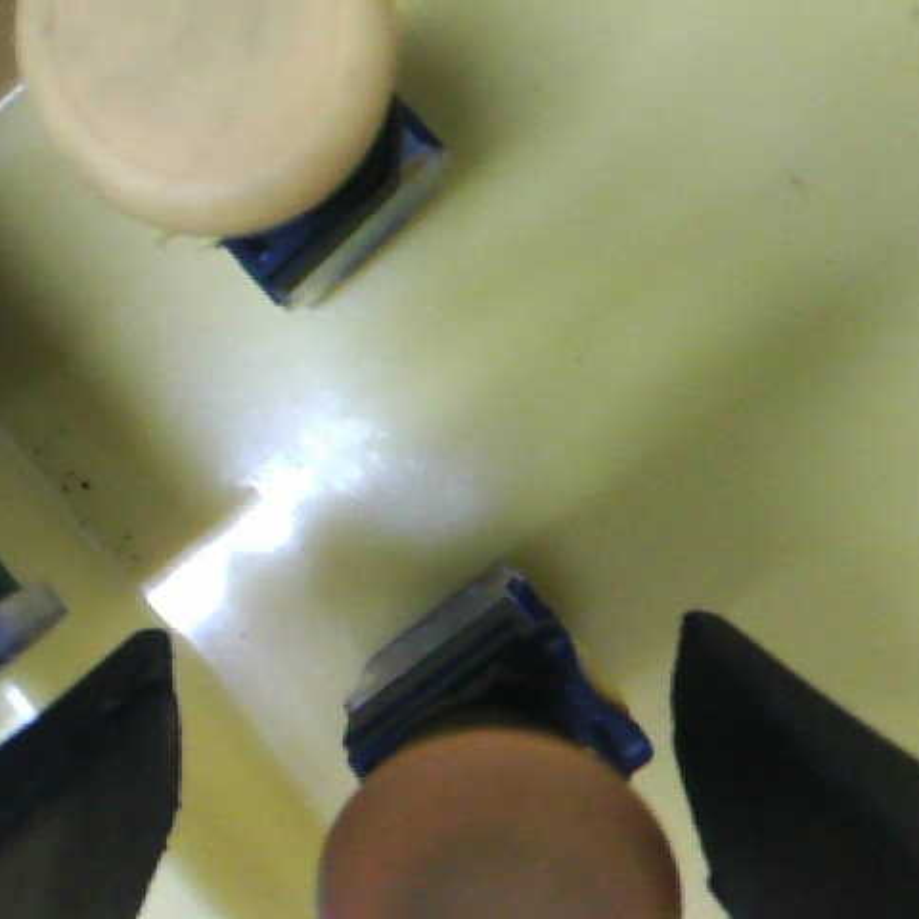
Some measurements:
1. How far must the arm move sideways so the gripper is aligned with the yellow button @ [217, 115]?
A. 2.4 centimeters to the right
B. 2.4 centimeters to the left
B
